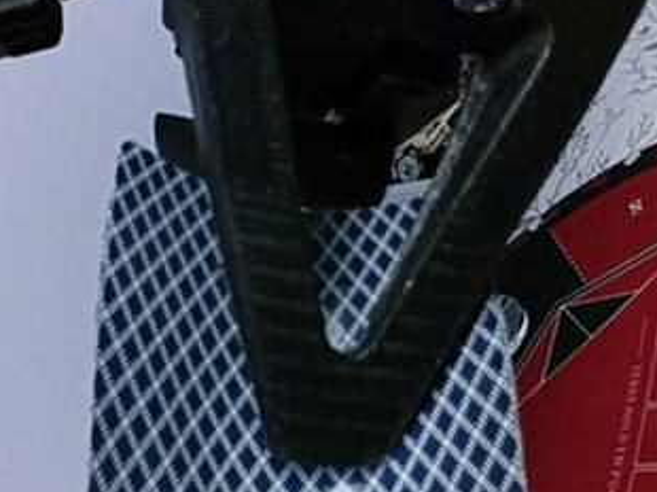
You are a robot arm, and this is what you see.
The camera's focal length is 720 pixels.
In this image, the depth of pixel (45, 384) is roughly 61 centimeters.
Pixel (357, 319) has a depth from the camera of 10 centimeters.
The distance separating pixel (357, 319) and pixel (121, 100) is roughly 66 centimeters.
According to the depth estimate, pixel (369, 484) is 9 centimeters from the camera.
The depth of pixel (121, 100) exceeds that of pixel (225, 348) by 61 centimeters.
